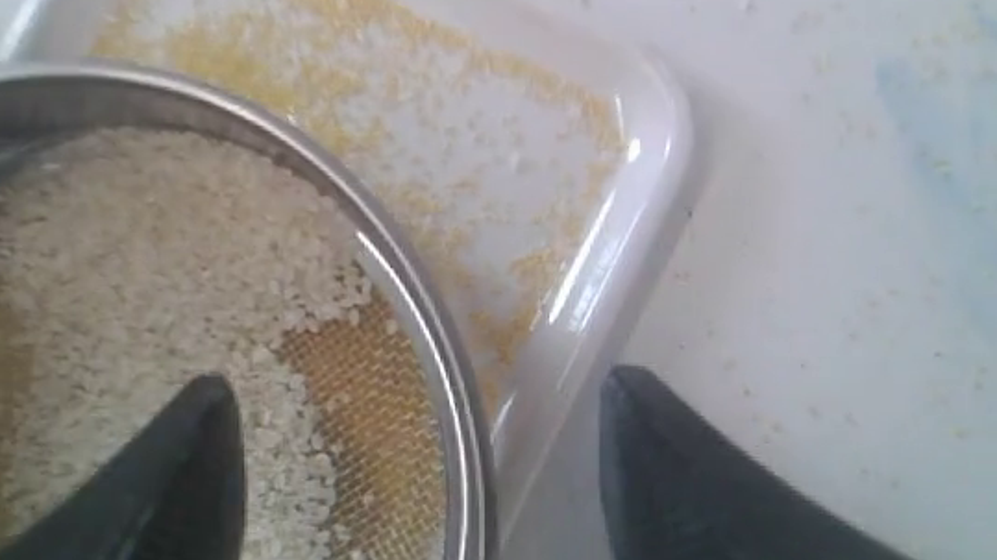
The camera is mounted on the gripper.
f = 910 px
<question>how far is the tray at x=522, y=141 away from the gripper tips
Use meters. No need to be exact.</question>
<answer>About 0.15 metres</answer>
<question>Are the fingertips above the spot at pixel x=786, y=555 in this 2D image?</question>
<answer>Yes</answer>
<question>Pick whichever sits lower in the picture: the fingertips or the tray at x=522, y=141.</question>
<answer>The fingertips</answer>
